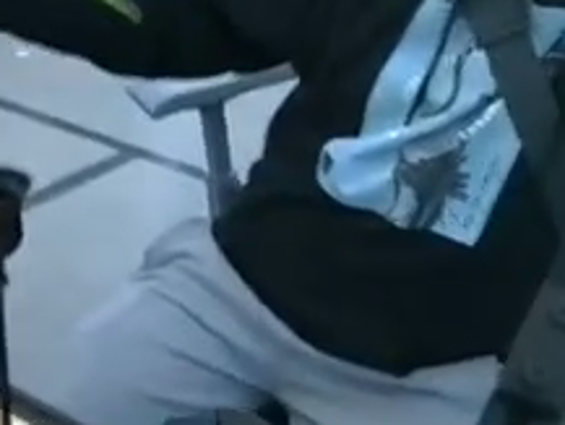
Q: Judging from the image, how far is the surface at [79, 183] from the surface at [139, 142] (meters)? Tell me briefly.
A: Best guess: 0.39 meters.
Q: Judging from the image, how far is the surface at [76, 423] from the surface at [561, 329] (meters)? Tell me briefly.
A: Best guess: 0.33 meters.
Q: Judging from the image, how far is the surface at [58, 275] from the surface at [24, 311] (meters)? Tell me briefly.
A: Best guess: 0.19 meters.
